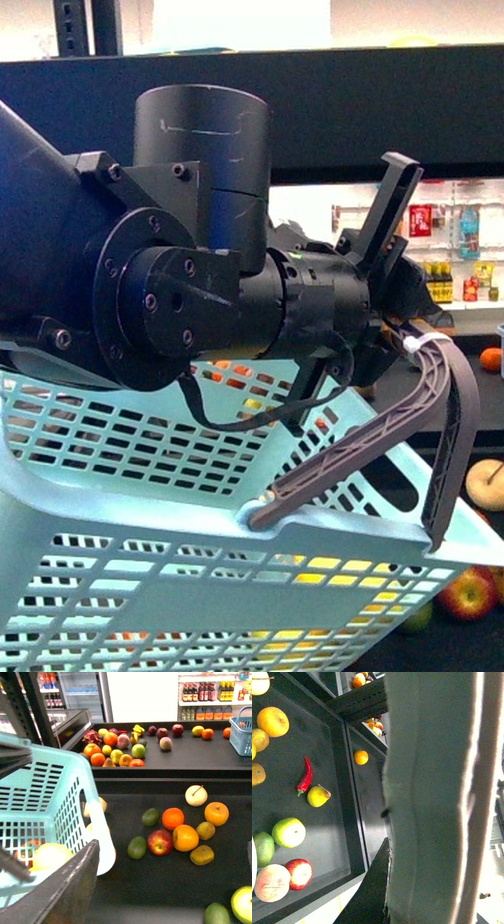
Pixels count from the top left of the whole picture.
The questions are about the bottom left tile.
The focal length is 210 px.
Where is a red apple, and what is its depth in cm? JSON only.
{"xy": [160, 842], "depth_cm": 65.4}
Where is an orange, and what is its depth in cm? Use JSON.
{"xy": [185, 838], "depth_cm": 66.6}
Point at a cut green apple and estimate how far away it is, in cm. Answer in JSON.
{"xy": [248, 905], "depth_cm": 48.3}
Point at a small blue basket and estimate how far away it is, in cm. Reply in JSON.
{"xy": [248, 735], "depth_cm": 116.1}
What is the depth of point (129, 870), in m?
0.638
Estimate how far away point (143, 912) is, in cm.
53.6
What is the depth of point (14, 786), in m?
0.476
